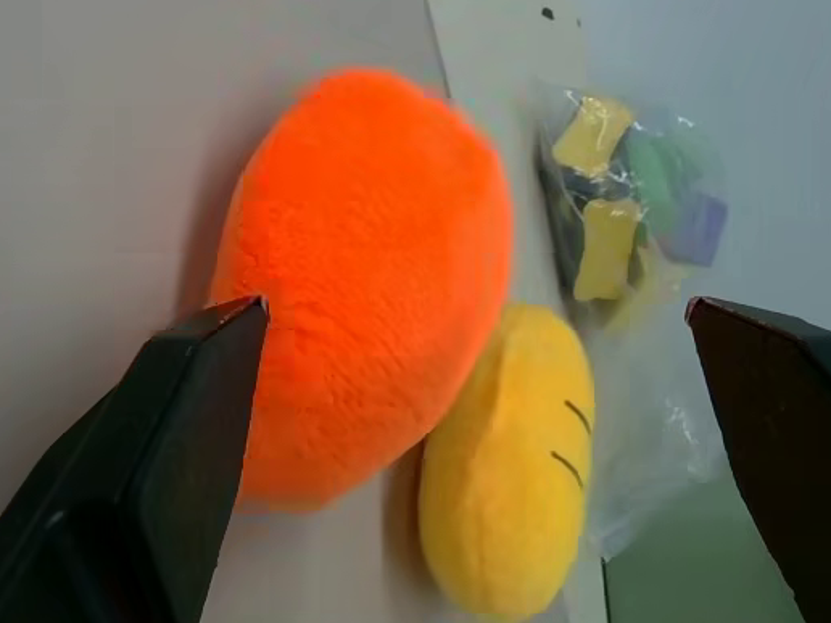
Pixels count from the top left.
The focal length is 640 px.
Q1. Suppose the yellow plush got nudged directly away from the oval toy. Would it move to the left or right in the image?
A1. right

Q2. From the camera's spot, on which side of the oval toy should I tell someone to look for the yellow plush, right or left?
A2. right

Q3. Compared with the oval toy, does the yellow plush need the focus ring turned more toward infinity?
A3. yes

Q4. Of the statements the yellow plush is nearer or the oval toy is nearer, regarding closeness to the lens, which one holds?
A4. the oval toy is nearer

